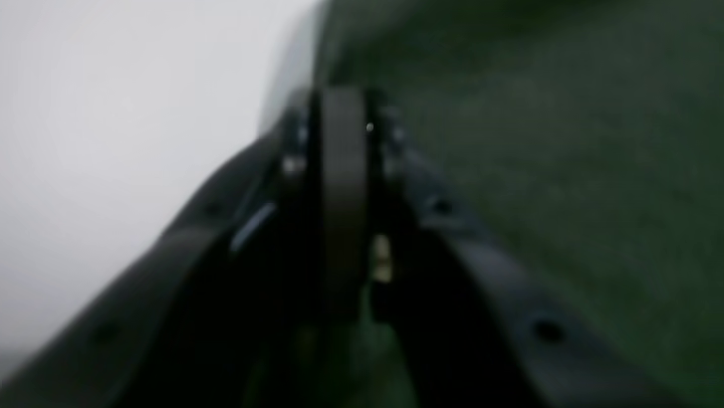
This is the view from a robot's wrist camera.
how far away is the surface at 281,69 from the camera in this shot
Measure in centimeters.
14 centimeters
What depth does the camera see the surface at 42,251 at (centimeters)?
13 centimeters
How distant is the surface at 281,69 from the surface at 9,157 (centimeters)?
7 centimeters
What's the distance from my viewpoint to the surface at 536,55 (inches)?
6 inches
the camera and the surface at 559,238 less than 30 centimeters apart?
yes
